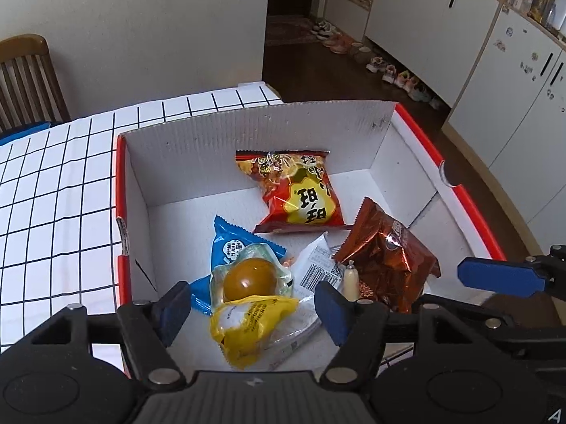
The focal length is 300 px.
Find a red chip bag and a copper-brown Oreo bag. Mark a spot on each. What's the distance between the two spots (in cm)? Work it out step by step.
Red chip bag: pixel (300, 196), depth: about 26.1 cm
Copper-brown Oreo bag: pixel (392, 262), depth: about 21.2 cm
Difference in the image plane: about 8.4 cm
Depth difference = 26.1 - 21.2 = 4.9 cm
Total distance = sqrt(difference in the image plane^2 + depth difference^2) = sqrt(8.4^2 + 4.9^2) = 9.7 cm
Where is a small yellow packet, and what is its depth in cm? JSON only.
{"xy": [241, 325], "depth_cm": 16.3}
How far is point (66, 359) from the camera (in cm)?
5.7
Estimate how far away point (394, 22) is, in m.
1.653
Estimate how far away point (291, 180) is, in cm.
26.3
